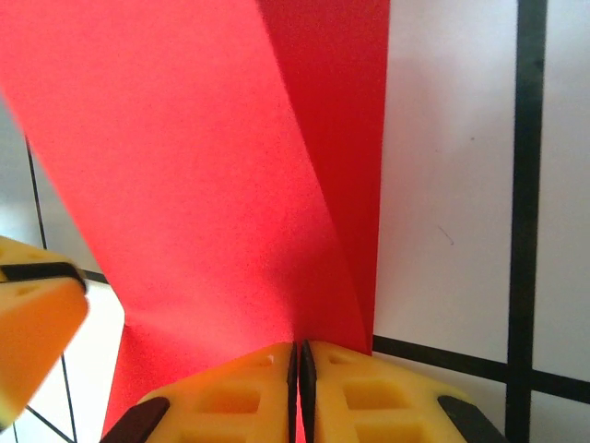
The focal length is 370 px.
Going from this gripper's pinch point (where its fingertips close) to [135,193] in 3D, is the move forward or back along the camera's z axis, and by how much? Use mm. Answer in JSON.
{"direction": "forward", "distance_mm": 23}

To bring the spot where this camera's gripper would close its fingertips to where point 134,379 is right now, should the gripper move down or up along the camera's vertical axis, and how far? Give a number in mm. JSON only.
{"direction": "down", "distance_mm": 25}

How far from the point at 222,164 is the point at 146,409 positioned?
5.8cm

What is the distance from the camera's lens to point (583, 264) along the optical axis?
5.8 cm

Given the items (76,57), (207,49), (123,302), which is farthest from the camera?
(123,302)

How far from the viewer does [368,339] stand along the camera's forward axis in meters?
0.083

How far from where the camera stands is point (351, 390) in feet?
0.228

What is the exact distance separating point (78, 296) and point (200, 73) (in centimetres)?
8.3

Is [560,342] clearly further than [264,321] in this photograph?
No

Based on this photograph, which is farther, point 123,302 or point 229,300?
point 123,302

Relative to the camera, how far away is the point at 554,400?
0.208 ft

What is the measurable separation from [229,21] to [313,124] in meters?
0.032

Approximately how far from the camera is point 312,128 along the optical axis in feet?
0.260

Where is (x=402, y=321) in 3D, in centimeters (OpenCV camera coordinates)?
(2.3, 2.0, 7.7)

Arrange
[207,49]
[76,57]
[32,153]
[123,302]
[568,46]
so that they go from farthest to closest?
[32,153] > [123,302] > [76,57] > [207,49] > [568,46]

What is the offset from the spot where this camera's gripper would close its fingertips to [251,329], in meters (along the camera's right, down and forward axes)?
(-0.014, -0.005, 0.009)

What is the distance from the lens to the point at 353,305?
8.3cm

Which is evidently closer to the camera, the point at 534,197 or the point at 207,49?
the point at 534,197

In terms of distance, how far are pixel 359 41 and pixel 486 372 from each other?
0.068m

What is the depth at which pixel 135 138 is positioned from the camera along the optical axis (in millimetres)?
110

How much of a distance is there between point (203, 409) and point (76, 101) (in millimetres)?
106

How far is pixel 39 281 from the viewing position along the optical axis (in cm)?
11.4

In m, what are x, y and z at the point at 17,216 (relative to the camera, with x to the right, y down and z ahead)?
(-0.147, -0.005, 0.191)

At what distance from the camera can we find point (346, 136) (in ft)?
0.250

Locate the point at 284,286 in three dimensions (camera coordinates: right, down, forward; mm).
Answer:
(-3, 15, 92)

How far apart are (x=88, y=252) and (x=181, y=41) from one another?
0.103 m

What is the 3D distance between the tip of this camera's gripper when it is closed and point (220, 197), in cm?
4.7
